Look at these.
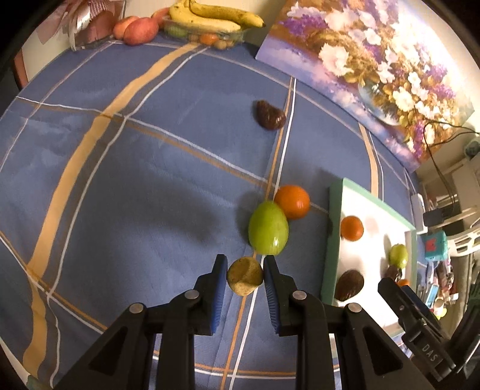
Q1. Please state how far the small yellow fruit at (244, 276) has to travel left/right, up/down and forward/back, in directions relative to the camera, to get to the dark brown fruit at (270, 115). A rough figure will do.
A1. Right 3 centimetres, then up 16 centimetres, then forward 10 centimetres.

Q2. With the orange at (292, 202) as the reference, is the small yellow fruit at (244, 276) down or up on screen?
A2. Down.

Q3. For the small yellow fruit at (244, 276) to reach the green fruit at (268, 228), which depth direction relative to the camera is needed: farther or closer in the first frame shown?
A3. Farther.

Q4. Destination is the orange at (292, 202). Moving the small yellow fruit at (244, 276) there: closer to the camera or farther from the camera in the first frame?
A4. Farther.

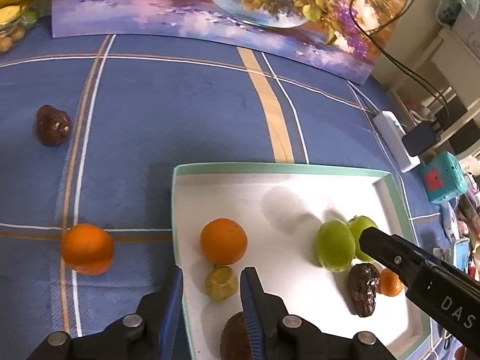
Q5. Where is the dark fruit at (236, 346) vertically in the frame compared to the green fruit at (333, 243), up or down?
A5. Down.

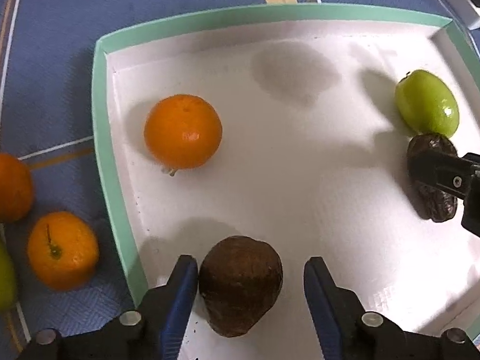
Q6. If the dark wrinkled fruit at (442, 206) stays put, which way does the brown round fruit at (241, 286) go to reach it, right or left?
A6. Right.

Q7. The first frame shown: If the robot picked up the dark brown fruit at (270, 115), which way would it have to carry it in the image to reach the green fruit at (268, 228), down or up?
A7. Down.

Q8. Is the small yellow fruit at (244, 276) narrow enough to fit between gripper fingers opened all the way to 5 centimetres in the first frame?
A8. Yes.

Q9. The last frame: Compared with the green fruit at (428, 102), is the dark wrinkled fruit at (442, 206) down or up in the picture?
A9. Down.

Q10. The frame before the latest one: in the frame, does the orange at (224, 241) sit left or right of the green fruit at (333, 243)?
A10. Left.

